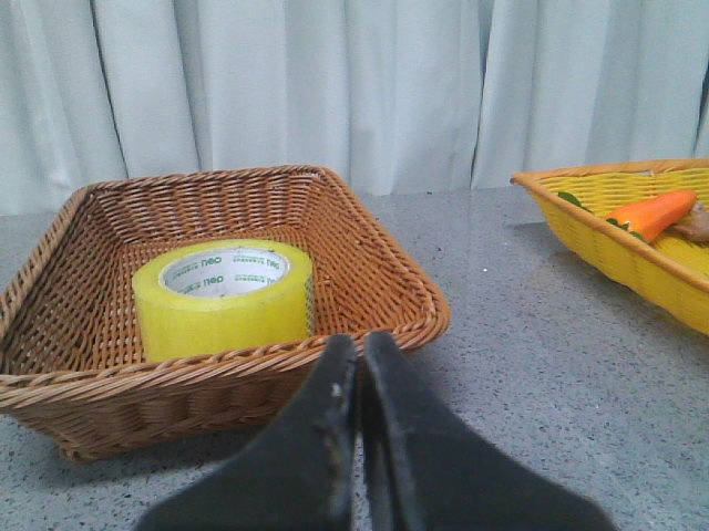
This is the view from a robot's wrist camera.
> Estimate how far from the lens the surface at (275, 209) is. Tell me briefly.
Its depth is about 560 mm.
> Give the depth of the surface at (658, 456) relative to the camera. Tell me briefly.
That's 289 mm.
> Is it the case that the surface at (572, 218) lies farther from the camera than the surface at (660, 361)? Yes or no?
yes
